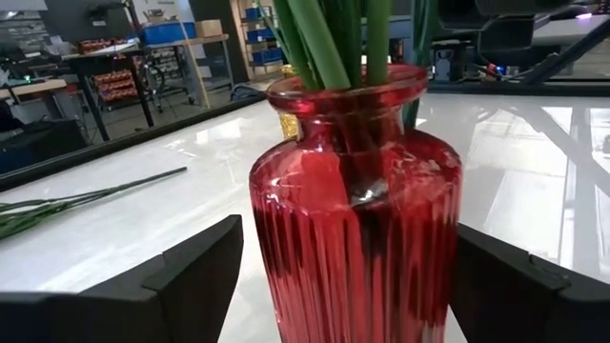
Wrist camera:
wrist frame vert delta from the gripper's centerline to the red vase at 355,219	up: 2.4 centimeters
